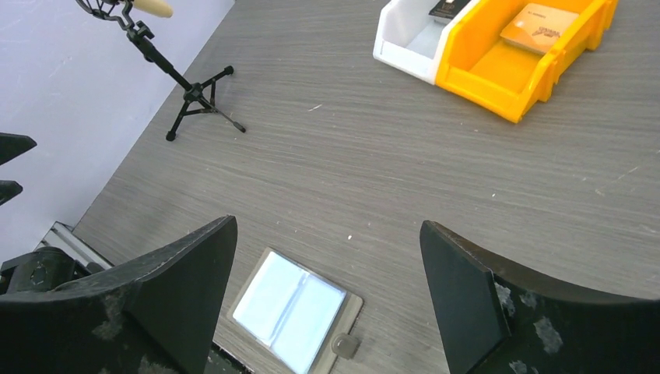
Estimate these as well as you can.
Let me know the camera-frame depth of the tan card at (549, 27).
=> 41.3 cm.
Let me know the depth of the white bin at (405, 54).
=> 46.8 cm.
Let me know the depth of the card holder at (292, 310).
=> 39.4 cm.
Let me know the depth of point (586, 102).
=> 37.8 cm.
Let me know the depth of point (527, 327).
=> 6.7 cm.
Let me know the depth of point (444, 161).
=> 41.7 cm.
